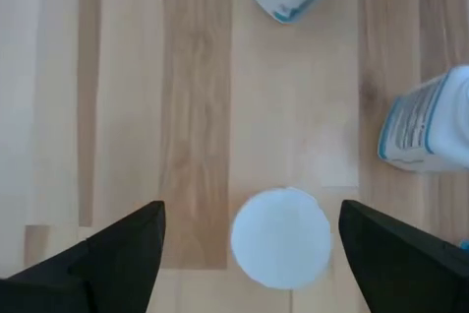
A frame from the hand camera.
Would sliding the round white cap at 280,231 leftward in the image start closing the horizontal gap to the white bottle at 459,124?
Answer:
no
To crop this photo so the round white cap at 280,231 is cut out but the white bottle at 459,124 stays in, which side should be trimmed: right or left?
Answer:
left
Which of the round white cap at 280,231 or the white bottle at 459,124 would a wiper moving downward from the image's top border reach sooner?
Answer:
the white bottle
